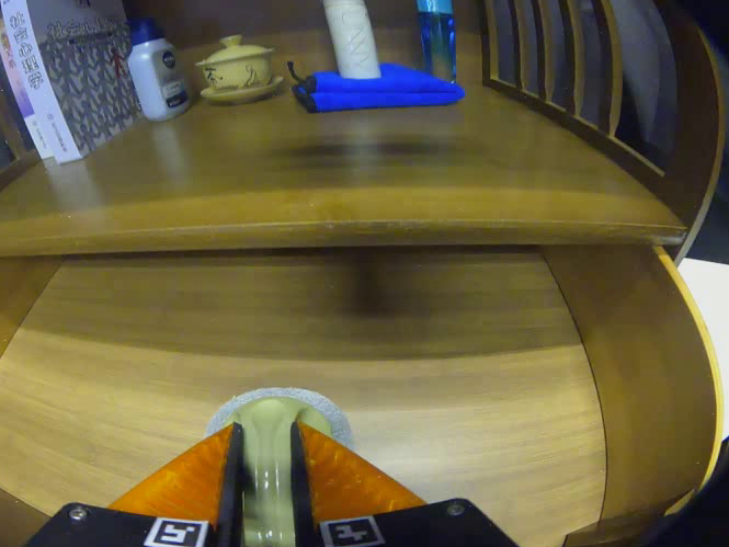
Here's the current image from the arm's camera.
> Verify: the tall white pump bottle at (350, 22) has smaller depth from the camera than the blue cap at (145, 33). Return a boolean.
False
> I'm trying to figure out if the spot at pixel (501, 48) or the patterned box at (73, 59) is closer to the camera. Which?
The patterned box at (73, 59) is closest.
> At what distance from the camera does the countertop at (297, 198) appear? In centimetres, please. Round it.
Estimated at 15 cm.
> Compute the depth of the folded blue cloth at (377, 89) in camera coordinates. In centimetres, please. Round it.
Maybe 26 cm.
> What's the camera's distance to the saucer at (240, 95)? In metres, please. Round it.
Roughly 0.29 m from the viewpoint.
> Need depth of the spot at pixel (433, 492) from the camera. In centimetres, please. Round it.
Approximately 16 cm.
